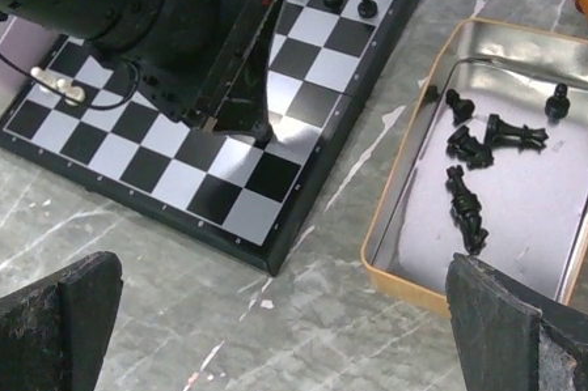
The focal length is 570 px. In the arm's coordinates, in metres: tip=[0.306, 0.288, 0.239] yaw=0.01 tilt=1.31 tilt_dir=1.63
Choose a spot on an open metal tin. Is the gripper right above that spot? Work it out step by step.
Open metal tin: at (538, 233)
Going straight down, the gripper lands at: (366, 381)
Error right in the image: about 0.115 m
Error up in the image: about 0.088 m
Image right, in the arm's axes = (cos(yaw), sin(yaw)) = (cos(0.01), sin(0.01)) = (1.000, 0.010)
Image up, in the arm's axes = (-sin(yaw), cos(yaw)) = (-0.010, 1.000)
Move = error right * image right + error up * image up = 0.115 * (1.000, 0.010) + 0.088 * (-0.010, 1.000) = (0.114, 0.089) m
New position = tip + move = (0.306, 0.288) + (0.114, 0.089) = (0.420, 0.377) m
Length of the move = sqrt(0.114^2 + 0.089^2) = 0.145 m
Lined up (within 0.02 m)? 0.145 >= 0.02, so no
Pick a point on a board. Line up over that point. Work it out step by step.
Board: at (132, 137)
Going straight down, the gripper lands at: (366, 381)
Error right in the image: about -0.171 m
Error up in the image: about 0.184 m
Image right, in the arm's axes = (cos(yaw), sin(yaw)) = (cos(0.01), sin(0.01)) = (1.000, 0.010)
Image up, in the arm's axes = (-sin(yaw), cos(yaw)) = (-0.010, 1.000)
Move = error right * image right + error up * image up = -0.171 * (1.000, 0.010) + 0.184 * (-0.010, 1.000) = (-0.173, 0.182) m
New position = tip + move = (0.306, 0.288) + (-0.173, 0.182) = (0.133, 0.470) m
Length of the move = sqrt((-0.173)^2 + 0.182^2) = 0.251 m
Lined up before moving (within 0.02 m)? 0.251 >= 0.02, so no
